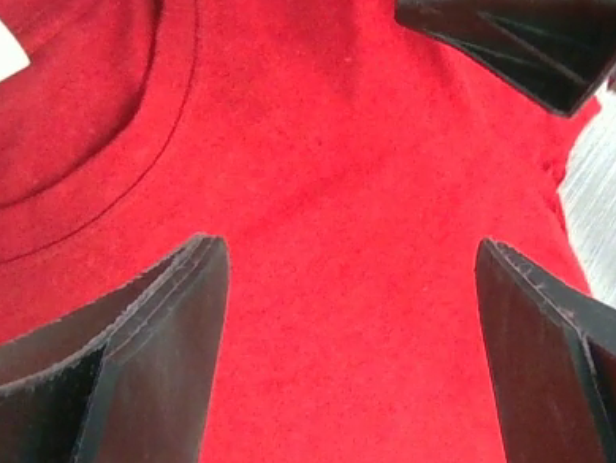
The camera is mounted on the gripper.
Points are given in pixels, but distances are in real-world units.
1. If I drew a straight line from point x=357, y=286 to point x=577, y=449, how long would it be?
About 24.2 centimetres, straight-line.
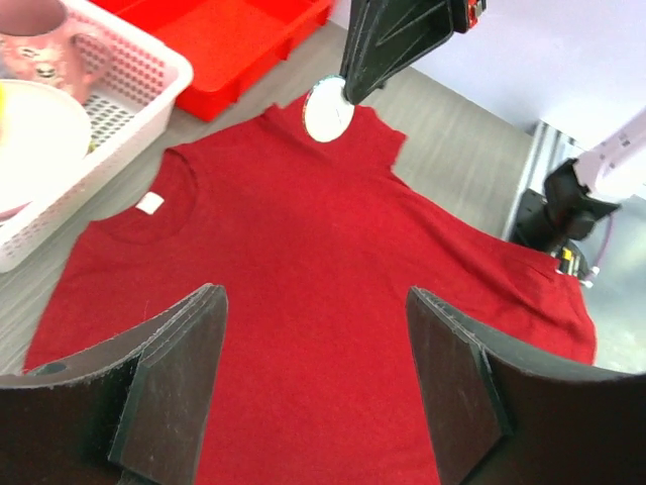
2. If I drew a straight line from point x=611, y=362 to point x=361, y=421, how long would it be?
About 38.2 centimetres, straight-line.
